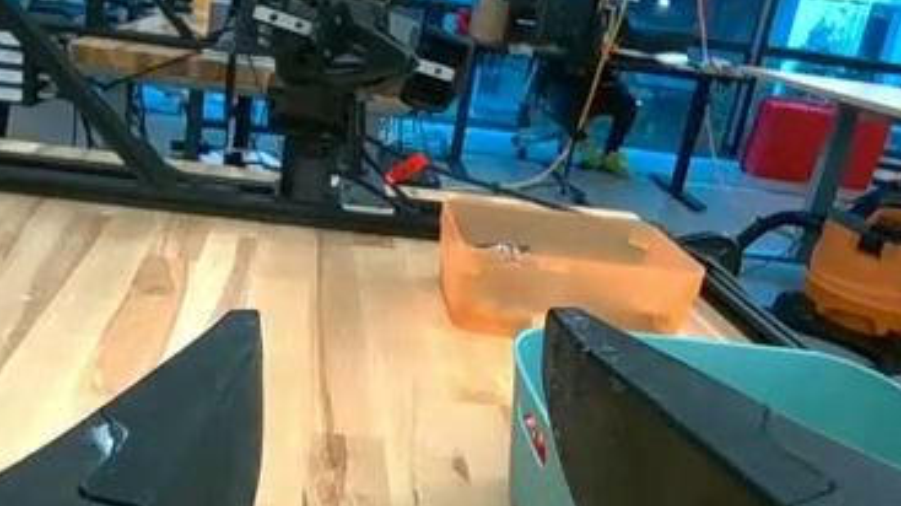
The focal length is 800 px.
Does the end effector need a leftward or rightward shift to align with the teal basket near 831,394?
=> My answer: right.
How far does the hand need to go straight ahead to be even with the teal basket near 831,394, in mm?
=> Close to 266 mm.
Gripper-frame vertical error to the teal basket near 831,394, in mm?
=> Move the gripper 182 mm down.
